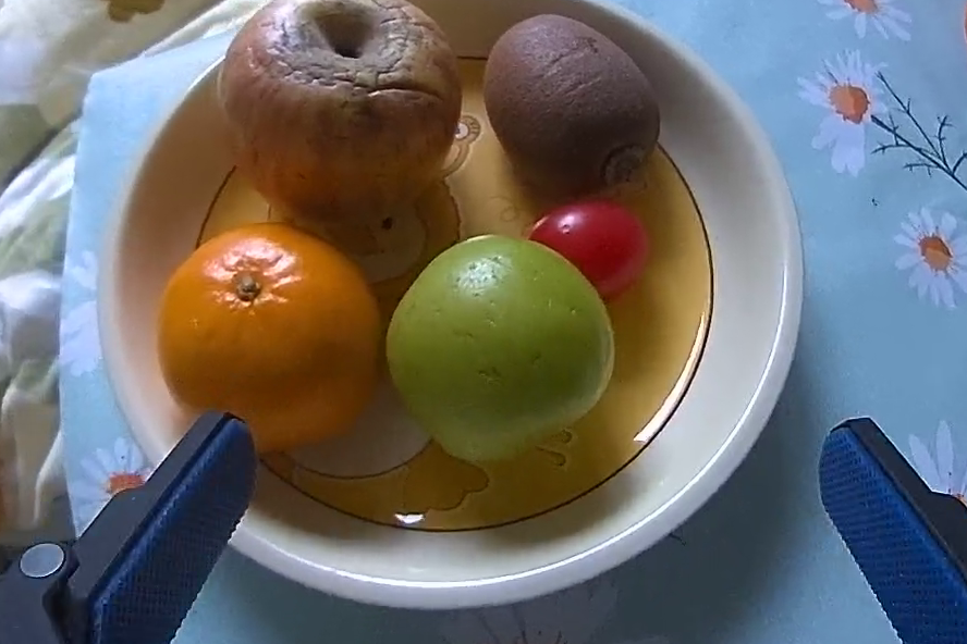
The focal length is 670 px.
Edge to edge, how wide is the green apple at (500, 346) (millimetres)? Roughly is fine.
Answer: It measures about 50 mm.
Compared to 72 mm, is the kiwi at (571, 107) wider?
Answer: No
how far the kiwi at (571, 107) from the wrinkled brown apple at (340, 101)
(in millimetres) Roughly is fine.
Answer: Straight line: 67 mm.
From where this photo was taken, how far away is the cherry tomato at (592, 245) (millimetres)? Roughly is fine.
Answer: It's about 178 mm away.
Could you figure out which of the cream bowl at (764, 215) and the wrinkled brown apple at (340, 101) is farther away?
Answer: That would be the cream bowl.
